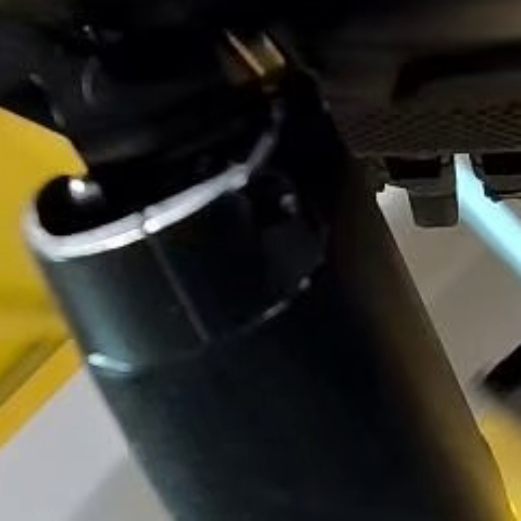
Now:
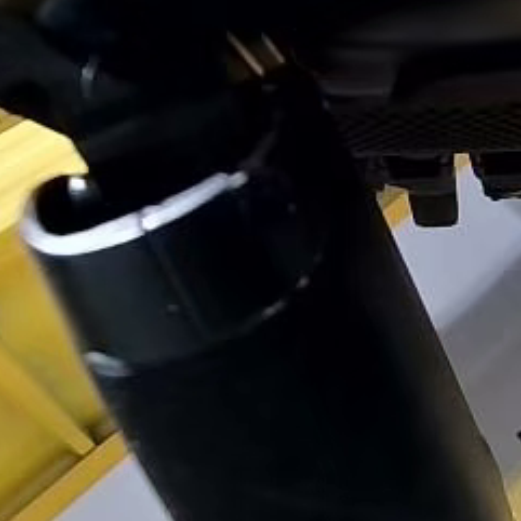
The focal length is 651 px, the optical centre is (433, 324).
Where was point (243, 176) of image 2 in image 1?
on the gripper
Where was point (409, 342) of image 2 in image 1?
on the gripper
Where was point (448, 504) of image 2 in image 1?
on the gripper
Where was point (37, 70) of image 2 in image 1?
on the gripper
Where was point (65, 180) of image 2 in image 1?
on the gripper
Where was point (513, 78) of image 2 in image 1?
on the gripper
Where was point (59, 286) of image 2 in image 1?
on the gripper
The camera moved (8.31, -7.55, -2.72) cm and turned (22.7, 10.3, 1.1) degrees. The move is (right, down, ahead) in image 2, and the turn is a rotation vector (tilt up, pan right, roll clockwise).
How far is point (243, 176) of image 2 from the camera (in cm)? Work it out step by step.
Same point in image 1: it moves with the camera, so can't triangulate
Depth by eye ≈ 5.4 cm
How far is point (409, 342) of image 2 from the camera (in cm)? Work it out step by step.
Same point in image 1: it moves with the camera, so can't triangulate
Depth by eye ≈ 6.6 cm
